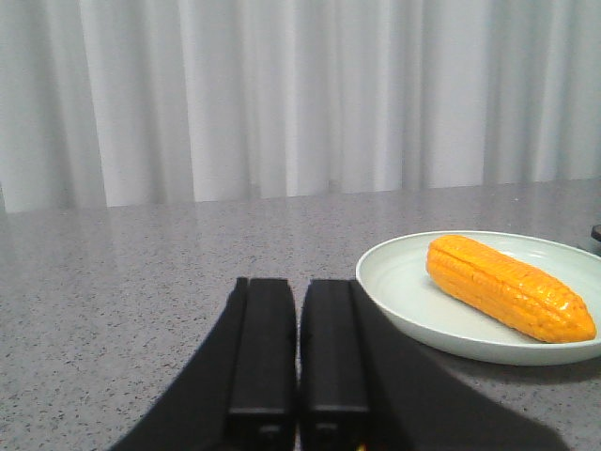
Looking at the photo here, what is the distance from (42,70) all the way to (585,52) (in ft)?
2.669

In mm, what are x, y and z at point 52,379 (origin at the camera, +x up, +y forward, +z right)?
(-109, 291, -156)

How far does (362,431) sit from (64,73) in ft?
2.386

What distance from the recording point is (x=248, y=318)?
96 mm

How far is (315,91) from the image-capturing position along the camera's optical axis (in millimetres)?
696

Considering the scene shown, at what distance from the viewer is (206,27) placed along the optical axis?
65.3cm

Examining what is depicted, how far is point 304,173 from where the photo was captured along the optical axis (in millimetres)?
722

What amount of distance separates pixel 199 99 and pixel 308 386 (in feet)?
2.101

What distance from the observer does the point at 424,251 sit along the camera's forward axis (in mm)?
432

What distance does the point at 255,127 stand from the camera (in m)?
0.710

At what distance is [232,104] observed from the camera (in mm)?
694

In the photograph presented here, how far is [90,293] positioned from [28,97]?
401mm

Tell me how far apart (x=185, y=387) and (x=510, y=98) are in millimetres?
772

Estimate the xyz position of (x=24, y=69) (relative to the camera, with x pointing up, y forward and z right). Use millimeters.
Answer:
(190, 656, -391)

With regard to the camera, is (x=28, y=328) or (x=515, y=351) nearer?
(x=515, y=351)

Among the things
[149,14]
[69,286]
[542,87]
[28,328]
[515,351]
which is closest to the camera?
[515,351]

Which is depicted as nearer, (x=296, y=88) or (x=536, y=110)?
(x=296, y=88)

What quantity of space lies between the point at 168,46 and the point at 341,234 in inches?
14.80

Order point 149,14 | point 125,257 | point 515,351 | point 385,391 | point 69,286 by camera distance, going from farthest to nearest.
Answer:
point 149,14 → point 125,257 → point 69,286 → point 515,351 → point 385,391

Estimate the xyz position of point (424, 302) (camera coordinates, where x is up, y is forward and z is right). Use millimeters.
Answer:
(-75, 358, 96)

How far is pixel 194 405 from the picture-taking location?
6.9 centimetres

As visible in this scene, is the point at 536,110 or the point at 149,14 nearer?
the point at 149,14

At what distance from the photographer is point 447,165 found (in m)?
0.741
